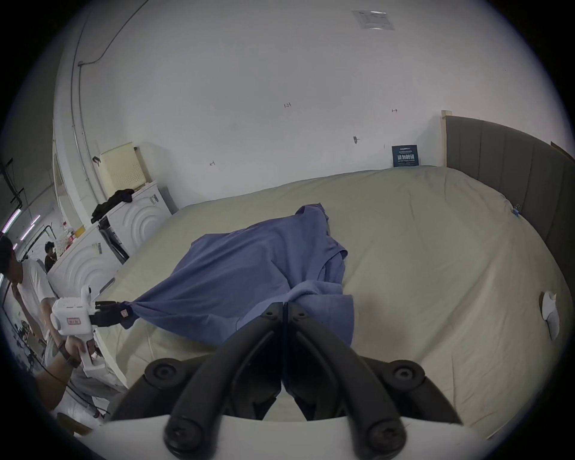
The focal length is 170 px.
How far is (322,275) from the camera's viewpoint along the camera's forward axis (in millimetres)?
334

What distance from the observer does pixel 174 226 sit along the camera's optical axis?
960mm

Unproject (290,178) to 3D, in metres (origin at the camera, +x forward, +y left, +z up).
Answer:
(1.065, -0.015, 0.338)

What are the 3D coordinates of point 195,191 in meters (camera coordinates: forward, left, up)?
(1.281, 0.776, 0.328)

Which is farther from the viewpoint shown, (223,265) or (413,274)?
(223,265)

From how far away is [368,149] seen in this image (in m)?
0.86

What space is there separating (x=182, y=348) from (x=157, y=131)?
157.7 cm

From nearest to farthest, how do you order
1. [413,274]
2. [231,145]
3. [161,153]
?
[413,274] → [231,145] → [161,153]

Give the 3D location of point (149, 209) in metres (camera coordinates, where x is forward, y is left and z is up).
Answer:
(1.093, 1.138, 0.174)

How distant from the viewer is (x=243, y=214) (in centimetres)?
77.9

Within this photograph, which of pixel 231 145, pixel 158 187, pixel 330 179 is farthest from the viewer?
pixel 158 187

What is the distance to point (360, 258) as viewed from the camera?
1.217ft

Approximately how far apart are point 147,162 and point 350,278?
6.181 ft

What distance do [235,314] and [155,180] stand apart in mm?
1520

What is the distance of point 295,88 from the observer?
0.74 m

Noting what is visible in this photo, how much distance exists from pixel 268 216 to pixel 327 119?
0.66 metres

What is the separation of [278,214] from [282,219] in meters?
0.17

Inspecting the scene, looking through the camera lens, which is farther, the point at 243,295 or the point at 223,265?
the point at 223,265

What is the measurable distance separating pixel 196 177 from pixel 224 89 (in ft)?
2.31

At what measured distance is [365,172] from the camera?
2.754 feet

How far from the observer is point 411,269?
0.29m

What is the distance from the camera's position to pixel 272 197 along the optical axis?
0.87m

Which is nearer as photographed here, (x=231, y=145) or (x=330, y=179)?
(x=330, y=179)
